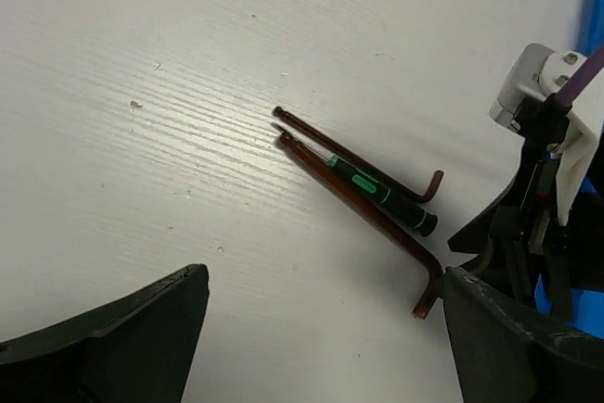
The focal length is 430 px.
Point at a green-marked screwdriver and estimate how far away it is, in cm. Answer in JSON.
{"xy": [396, 204], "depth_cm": 32.4}
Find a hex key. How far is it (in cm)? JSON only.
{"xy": [287, 117], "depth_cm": 30.1}
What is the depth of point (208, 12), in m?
0.283
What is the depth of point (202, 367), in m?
0.284
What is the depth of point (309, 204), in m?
0.312
